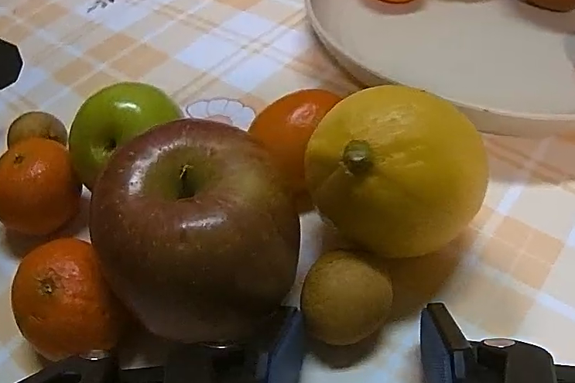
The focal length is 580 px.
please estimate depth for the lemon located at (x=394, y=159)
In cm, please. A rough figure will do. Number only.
15

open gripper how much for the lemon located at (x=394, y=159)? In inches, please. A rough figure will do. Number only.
2

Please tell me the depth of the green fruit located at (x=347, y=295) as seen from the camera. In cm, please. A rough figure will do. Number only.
15

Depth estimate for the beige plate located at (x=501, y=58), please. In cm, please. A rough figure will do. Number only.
28

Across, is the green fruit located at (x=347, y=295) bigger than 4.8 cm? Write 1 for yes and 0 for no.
0

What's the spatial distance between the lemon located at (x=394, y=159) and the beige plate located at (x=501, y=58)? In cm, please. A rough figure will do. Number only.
15

